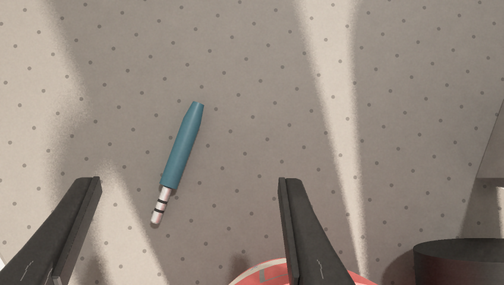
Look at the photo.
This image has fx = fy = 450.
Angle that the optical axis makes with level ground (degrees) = 85
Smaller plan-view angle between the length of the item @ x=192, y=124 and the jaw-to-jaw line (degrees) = 71
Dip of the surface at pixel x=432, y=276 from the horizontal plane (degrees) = 75
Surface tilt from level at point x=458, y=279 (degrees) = 50
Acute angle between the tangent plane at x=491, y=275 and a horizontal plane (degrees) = 27
